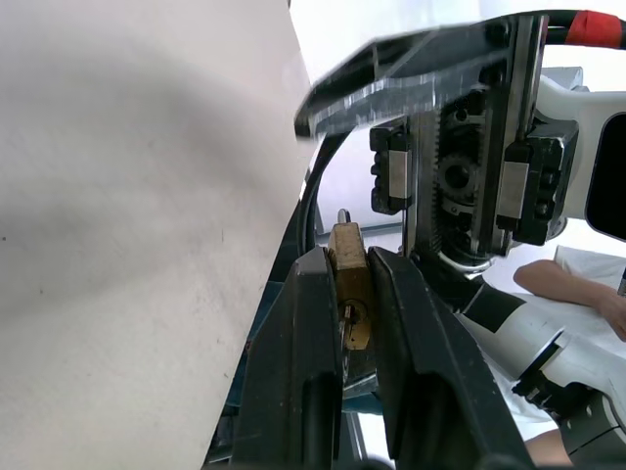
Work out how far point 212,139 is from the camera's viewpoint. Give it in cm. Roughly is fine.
29

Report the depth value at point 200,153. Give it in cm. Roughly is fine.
27

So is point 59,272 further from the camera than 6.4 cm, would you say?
yes

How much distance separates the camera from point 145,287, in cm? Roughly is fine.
20

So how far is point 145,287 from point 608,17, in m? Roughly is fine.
0.22

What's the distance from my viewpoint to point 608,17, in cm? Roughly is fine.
11

